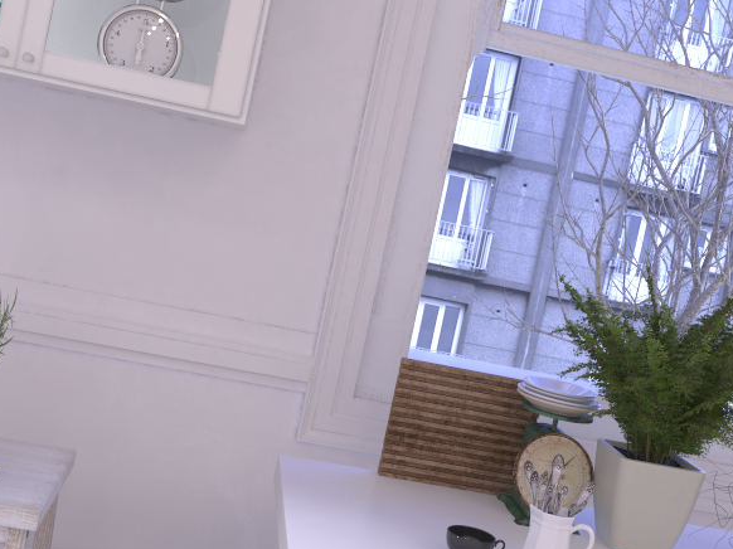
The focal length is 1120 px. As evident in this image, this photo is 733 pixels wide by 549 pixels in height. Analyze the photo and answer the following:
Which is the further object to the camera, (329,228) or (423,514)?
(329,228)

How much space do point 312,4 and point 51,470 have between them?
110cm

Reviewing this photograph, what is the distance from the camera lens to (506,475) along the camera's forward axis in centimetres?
224

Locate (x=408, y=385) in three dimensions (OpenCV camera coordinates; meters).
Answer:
(0.08, 0.22, 2.21)

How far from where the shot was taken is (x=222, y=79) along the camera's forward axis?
2029 millimetres

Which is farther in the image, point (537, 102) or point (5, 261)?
point (537, 102)

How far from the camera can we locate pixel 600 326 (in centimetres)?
195

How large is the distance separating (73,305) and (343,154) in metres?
0.66

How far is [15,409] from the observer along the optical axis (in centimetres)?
244

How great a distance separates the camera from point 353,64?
8.01 ft

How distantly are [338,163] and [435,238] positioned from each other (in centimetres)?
345

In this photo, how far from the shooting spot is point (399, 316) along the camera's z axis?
100 inches

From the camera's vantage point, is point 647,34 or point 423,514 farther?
point 647,34

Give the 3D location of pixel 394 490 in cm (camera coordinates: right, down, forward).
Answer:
(5, 41, 213)

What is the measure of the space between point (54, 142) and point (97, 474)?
722 mm

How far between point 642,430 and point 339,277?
0.78 m

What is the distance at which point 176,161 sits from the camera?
2425 millimetres

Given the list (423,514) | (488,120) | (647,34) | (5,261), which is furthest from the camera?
(488,120)

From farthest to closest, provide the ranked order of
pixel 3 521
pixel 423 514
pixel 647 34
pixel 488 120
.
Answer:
1. pixel 488 120
2. pixel 647 34
3. pixel 423 514
4. pixel 3 521

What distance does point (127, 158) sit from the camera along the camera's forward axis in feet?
7.92

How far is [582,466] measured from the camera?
2116 millimetres

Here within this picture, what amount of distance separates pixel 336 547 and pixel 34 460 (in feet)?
2.35

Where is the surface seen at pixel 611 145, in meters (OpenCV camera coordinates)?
(1.32, -0.69, 5.94)
